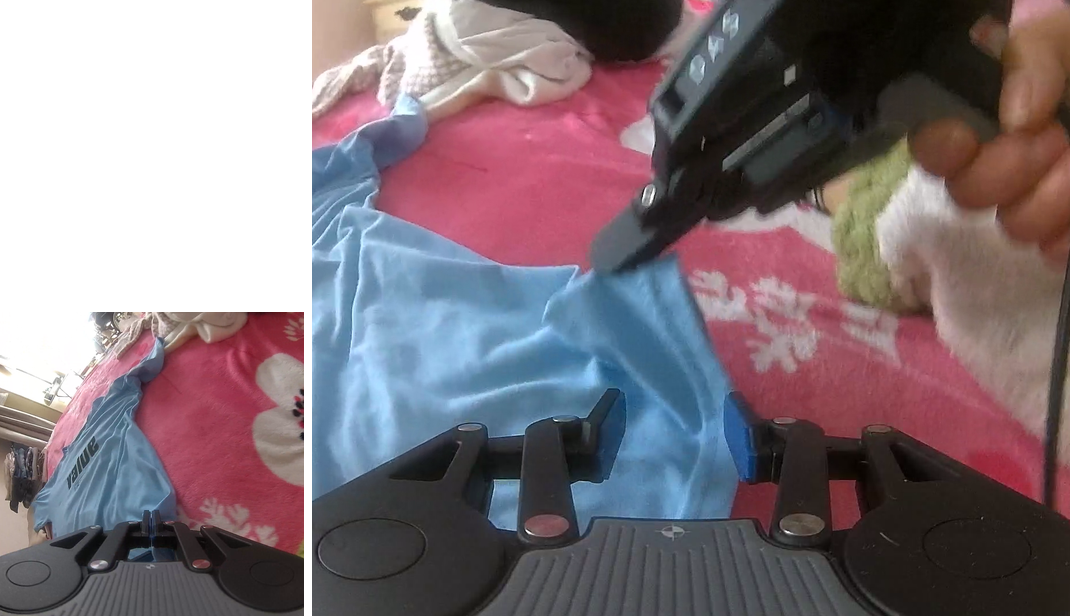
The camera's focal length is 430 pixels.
The estimated depth of the pink flowered blanket @ (535, 173) from the camera is 12 in.
The estimated depth of the spot at (916, 423) from the camera is 8 in.
The estimated depth of the light blue T-shirt @ (414, 335) from the camera is 7 in.
The estimated depth of the green cuff @ (869, 226) from the camera is 9 in.
The estimated depth of the spot at (344, 110) from the camera is 15 in.
The estimated depth of the spot at (706, 278) from the camera is 10 in.
Straight-line distance, the pink flowered blanket @ (535, 173) to the light blue T-shirt @ (414, 335): 7 in.
